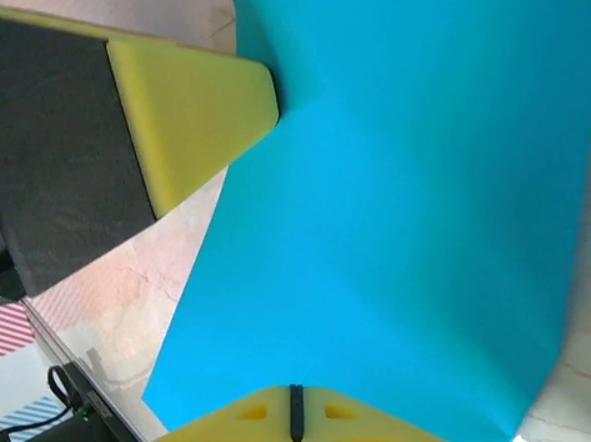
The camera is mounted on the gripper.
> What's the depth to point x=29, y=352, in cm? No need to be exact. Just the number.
67
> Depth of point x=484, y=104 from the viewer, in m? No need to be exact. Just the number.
0.08
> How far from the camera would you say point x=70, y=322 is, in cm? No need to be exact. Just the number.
43
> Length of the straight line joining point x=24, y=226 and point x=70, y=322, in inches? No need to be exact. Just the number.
15
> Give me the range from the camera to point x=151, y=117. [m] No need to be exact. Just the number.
0.09
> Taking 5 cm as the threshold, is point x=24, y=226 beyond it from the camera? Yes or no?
Yes.
